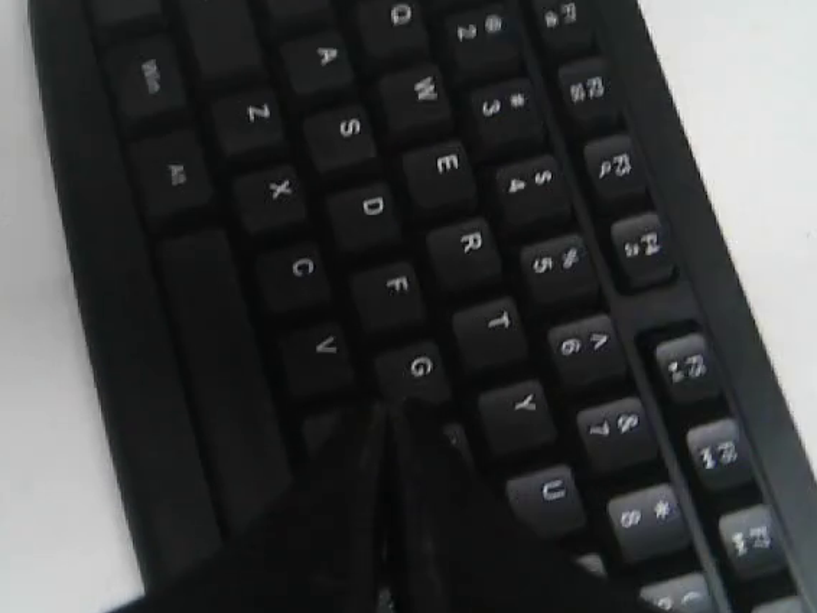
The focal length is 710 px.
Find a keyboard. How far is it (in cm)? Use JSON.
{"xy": [207, 333], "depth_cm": 15.6}
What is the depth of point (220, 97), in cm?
16.4
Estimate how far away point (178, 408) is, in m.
0.156
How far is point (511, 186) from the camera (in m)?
0.159
